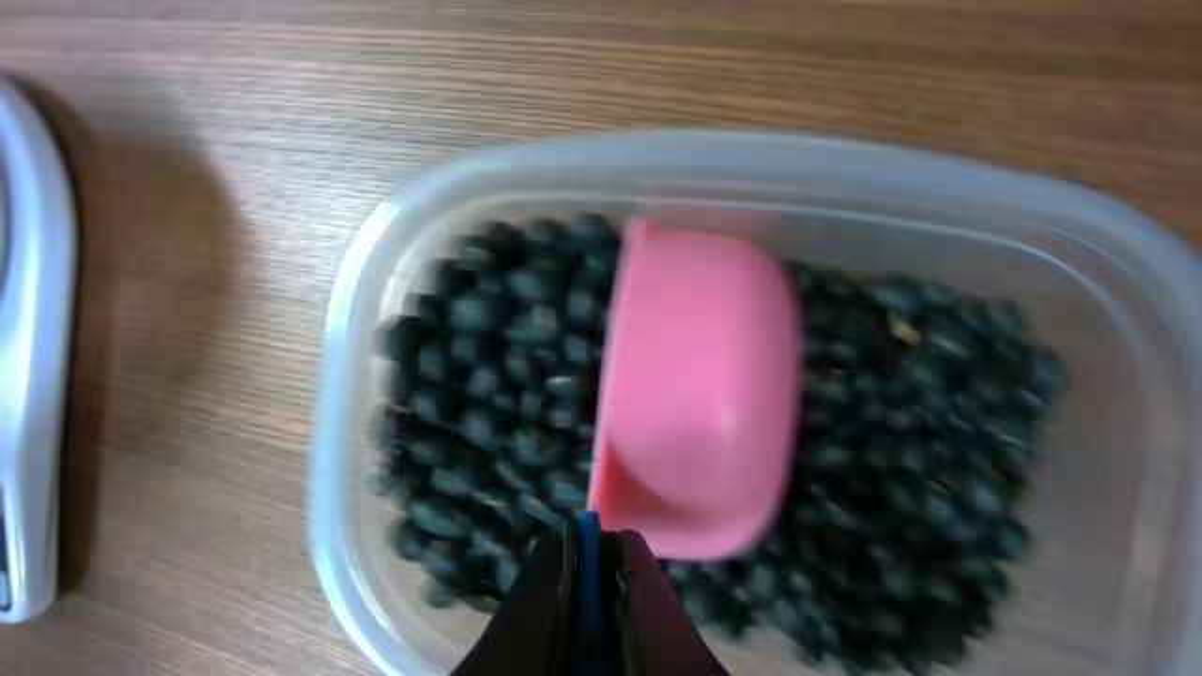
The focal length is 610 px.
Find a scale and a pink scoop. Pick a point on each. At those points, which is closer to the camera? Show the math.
Scale: at (34, 188), depth ≈ 22.4 cm
Pink scoop: at (678, 269), depth ≈ 12.5 cm
Depths: 12.5 < 22.4
Closer to the camera: pink scoop
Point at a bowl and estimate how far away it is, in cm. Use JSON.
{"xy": [1124, 310], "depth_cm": 15.2}
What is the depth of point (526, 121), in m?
0.194
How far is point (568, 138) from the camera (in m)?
0.190
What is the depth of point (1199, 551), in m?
0.149
